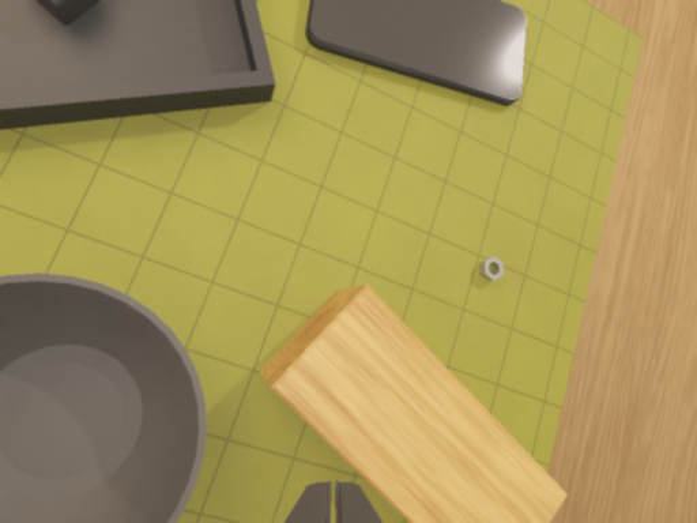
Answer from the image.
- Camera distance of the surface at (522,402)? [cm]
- Around 27.7cm
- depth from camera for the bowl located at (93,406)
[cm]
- Around 20.7cm
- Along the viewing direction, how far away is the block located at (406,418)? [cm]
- Around 19.7cm
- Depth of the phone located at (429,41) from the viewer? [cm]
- Around 27.8cm
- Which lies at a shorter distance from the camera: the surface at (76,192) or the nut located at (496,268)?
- The surface at (76,192)
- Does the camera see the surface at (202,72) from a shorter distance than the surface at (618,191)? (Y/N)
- Y
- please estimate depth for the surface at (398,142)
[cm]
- Around 27.3cm
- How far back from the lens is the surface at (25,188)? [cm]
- Around 21.2cm
